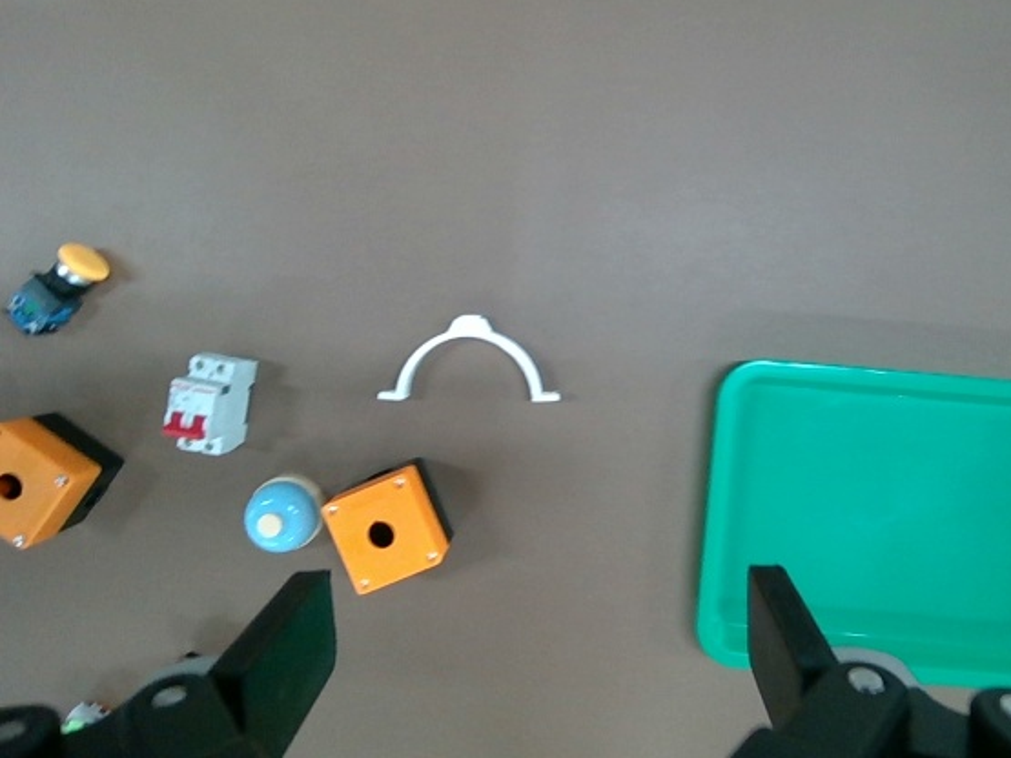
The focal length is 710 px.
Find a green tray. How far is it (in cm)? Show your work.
Location: (924, 503)
Opposite edges: (892, 652), (916, 374)
Size in pixels = sqrt((916 - 892)**2 + (652 - 374)**2) = 279 px
True size ~ 24.6 cm
Distance = focal length * true size / size in pixels = 710 * 24.6 / 279 = 62.6 cm
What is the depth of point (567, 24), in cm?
60.1
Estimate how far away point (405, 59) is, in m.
0.602
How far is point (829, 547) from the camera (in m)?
0.618
